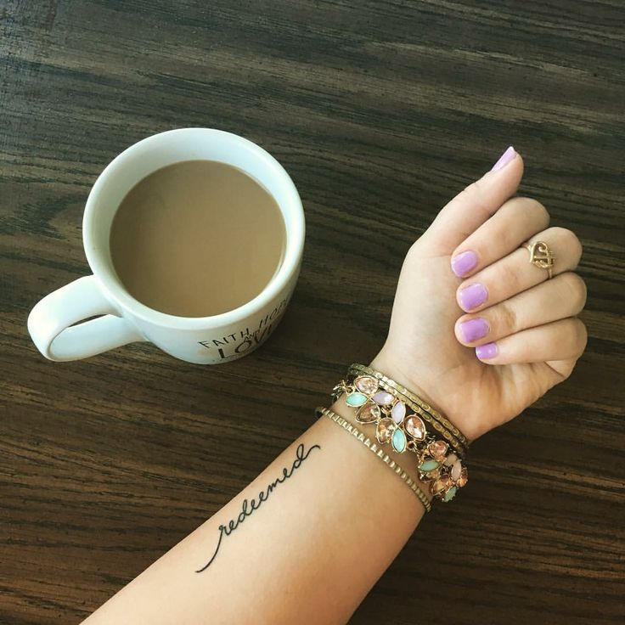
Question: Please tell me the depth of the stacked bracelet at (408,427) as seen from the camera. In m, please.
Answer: 0.415 m

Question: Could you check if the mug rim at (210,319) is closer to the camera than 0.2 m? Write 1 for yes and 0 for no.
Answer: 0

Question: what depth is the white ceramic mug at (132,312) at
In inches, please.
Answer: 14.8 in

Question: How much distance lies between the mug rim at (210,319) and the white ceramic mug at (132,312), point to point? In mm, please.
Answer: 31 mm

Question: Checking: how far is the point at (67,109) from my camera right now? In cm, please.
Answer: 47.1 cm

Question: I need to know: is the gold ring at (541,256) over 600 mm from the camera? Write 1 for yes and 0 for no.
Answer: 0

